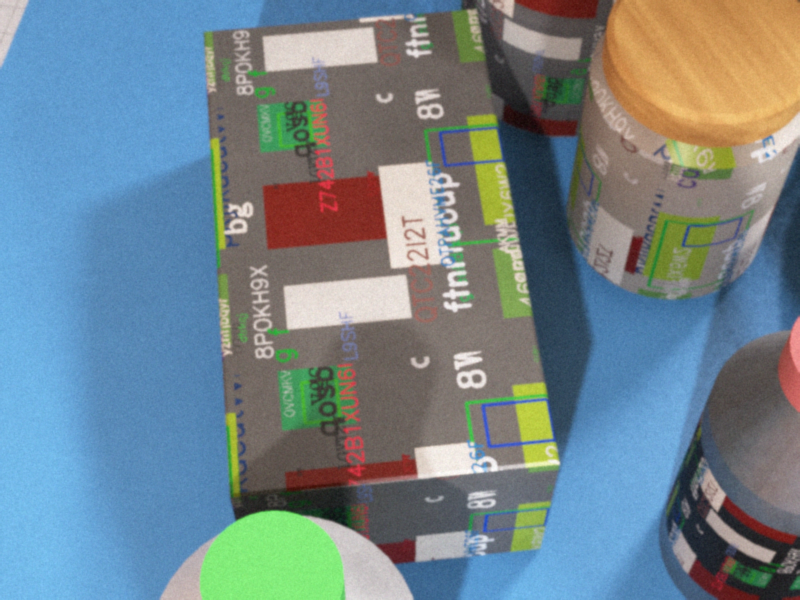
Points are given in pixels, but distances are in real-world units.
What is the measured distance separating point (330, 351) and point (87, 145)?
0.17 meters

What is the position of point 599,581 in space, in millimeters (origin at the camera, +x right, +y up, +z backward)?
(61, -86, -454)

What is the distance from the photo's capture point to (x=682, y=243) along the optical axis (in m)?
0.47

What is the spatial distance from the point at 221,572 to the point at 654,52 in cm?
21.0

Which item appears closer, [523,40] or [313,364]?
[313,364]

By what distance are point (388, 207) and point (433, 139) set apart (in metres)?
0.03

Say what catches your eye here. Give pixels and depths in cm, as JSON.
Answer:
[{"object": "jar", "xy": [685, 141], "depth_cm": 43.0}]

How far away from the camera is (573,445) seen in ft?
1.57

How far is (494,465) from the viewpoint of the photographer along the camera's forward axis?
1.323 ft

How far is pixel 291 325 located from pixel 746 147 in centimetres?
14.3

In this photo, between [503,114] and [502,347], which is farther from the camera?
[503,114]

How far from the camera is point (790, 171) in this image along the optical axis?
53.3 centimetres

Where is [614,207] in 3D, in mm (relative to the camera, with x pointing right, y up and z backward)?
(68, 29, -469)

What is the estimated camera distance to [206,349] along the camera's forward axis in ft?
1.62

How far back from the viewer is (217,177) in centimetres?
45.2

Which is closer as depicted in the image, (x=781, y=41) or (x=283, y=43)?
(x=781, y=41)

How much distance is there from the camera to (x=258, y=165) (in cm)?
45.5

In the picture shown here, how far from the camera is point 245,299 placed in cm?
43.0
